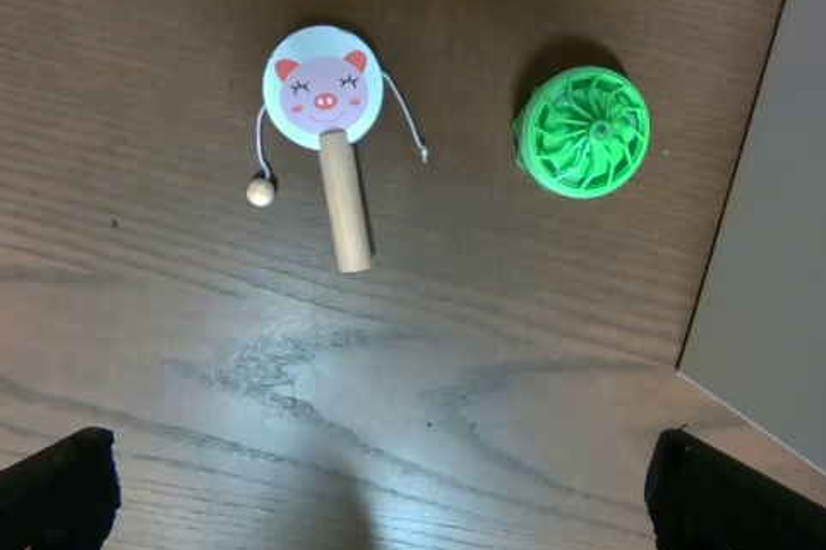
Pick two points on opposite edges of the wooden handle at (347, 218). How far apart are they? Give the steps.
Real size: about 5.9 cm
Endpoints: (333, 133), (356, 271)
Size in pixels = sqrt((356 - 333)^2 + (271 - 133)^2) = 140 px
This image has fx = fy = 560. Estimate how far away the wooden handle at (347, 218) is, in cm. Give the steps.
Distance = focal length * real size / size in pixels = 560 * 5.9 / 140 = 23.6 cm
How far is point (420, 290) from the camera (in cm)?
25.7
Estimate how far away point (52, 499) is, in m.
0.08
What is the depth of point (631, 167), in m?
0.22
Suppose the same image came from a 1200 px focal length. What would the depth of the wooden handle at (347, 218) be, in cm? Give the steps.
Distance = focal length * real size / size in pixels = 1200 * 5.9 / 140 = 50.6 cm
